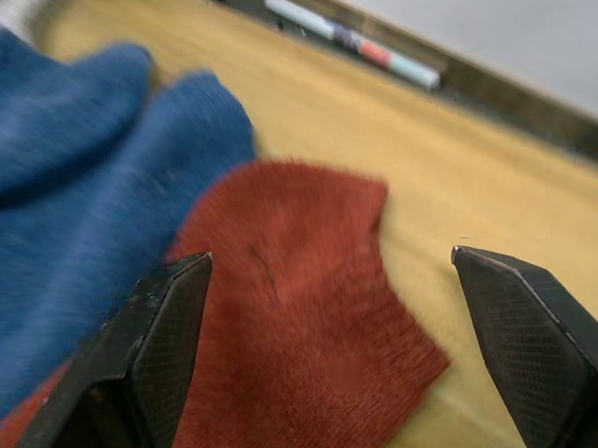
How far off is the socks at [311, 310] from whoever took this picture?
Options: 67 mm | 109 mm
109 mm

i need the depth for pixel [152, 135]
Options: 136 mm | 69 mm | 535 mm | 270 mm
136 mm

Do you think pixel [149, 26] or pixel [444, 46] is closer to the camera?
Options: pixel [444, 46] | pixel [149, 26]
pixel [149, 26]

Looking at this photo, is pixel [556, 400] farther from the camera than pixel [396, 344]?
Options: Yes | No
No

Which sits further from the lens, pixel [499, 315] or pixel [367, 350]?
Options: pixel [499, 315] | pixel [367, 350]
pixel [367, 350]

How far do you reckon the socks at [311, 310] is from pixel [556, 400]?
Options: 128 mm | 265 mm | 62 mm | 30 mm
62 mm

